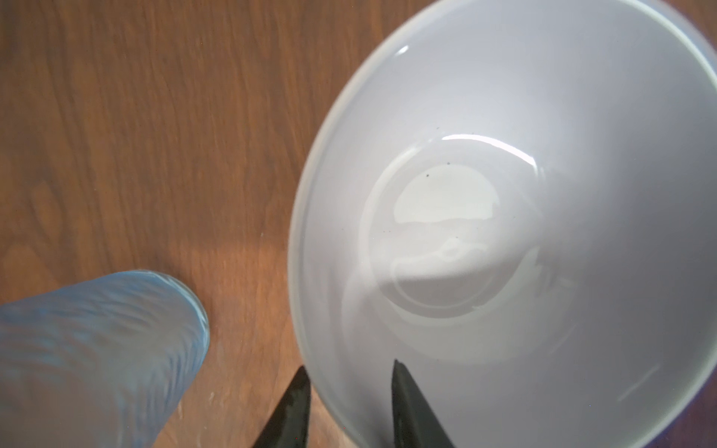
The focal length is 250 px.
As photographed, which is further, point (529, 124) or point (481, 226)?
point (481, 226)

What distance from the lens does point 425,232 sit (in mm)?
124

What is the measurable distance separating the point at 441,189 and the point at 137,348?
0.140 m

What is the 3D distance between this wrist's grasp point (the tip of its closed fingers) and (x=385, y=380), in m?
0.023

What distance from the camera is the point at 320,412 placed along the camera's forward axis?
0.500ft

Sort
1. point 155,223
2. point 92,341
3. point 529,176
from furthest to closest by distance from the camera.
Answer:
point 155,223 → point 529,176 → point 92,341

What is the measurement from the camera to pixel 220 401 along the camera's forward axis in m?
0.146

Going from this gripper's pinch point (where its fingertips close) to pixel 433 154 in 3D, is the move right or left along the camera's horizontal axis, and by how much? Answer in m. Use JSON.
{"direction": "right", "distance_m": 0.037}

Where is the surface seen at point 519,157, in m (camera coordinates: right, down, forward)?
(0.071, -0.030, 0.107)

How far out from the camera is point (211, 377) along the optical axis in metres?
0.144

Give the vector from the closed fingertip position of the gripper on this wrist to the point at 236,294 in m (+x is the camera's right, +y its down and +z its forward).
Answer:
(-0.062, -0.020, 0.044)

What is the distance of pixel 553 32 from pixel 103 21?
177mm

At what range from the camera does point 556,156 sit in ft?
0.327

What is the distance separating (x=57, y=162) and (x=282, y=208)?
10.9cm

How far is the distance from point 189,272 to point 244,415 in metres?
0.085

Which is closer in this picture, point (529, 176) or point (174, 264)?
point (529, 176)

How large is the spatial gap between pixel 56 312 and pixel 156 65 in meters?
0.106

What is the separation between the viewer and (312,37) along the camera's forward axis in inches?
4.84

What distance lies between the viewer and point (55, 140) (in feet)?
0.396

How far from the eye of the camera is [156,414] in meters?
0.098

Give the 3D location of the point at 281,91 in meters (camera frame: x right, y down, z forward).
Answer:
(-0.035, -0.066, 0.125)

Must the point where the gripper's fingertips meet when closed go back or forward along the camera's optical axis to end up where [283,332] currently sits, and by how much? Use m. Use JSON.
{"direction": "forward", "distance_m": 0.049}

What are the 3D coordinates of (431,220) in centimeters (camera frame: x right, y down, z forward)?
(3.8, -0.6, 12.3)

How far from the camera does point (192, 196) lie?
0.129 metres

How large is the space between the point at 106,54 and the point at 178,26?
0.035m

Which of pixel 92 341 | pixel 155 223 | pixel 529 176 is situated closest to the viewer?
pixel 92 341
